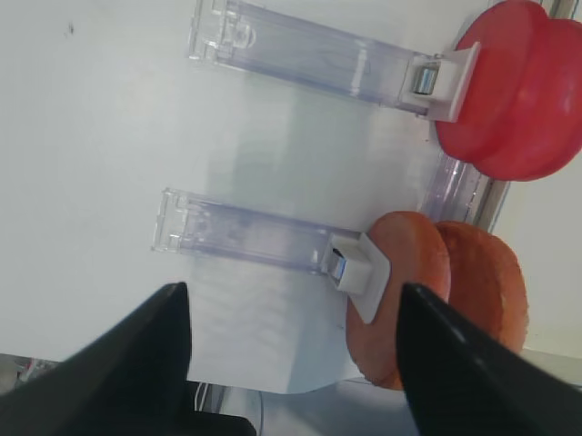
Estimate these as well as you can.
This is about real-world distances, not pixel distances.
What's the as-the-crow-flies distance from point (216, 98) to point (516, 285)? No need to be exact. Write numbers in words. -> One hundred eighty-six millimetres
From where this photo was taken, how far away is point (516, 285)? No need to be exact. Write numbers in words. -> Two hundred fifteen millimetres
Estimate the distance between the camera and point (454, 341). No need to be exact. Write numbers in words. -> Eighty-seven millimetres
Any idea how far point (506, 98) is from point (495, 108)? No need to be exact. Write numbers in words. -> Seven millimetres
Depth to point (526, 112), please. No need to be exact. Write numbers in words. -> Two hundred sixteen millimetres
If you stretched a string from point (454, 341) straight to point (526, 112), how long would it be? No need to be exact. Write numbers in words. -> One hundred sixty-seven millimetres
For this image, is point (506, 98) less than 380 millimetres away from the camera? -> Yep
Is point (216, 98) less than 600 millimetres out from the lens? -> Yep
